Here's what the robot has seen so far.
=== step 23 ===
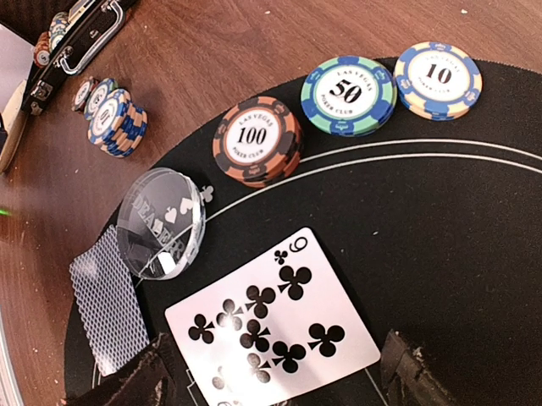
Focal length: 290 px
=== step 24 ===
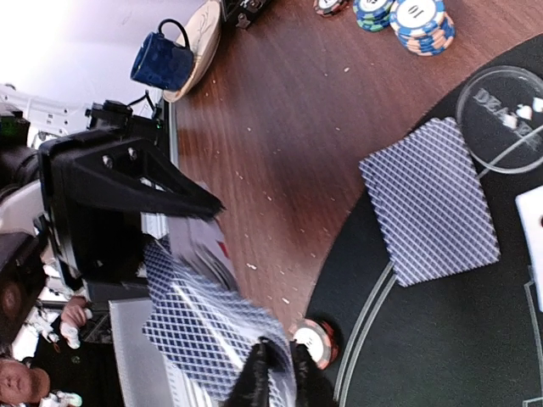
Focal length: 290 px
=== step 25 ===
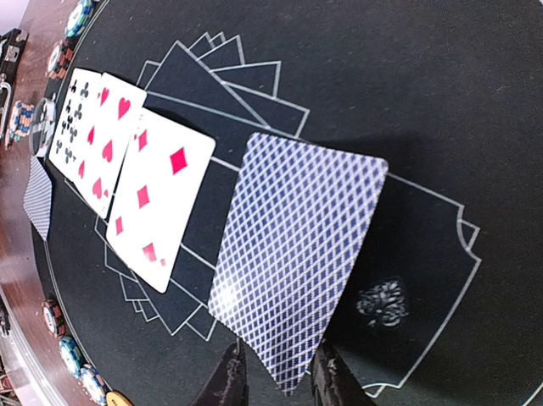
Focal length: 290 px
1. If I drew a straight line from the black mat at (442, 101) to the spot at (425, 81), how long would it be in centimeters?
1.0
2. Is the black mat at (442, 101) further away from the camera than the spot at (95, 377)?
No
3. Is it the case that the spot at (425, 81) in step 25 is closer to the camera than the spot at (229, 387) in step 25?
No
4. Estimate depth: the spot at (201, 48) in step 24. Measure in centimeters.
41.8
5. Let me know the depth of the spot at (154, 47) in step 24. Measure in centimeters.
37.5
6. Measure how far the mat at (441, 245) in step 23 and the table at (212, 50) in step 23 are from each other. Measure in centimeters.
17.6
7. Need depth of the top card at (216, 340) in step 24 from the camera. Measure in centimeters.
10.8
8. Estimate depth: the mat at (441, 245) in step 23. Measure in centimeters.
9.5
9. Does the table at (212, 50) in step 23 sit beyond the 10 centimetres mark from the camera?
Yes
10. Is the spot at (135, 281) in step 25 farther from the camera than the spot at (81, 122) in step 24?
No
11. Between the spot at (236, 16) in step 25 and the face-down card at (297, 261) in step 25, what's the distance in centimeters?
11.6
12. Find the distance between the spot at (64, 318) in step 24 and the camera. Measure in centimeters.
72.0
